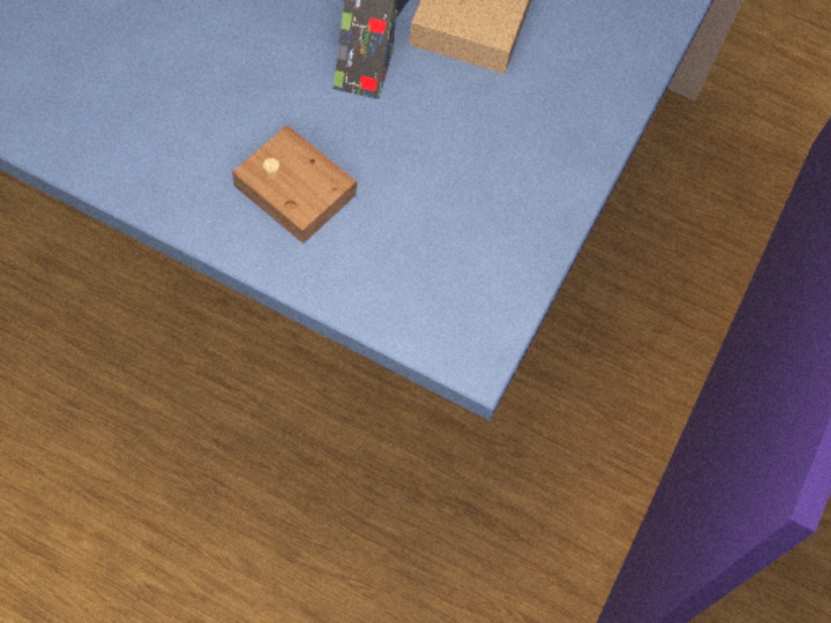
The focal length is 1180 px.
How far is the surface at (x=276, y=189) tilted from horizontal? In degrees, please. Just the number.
0

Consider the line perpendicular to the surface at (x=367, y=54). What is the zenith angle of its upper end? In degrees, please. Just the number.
61

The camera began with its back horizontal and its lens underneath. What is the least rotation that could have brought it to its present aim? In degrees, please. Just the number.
26

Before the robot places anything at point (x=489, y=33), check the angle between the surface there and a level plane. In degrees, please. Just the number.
0

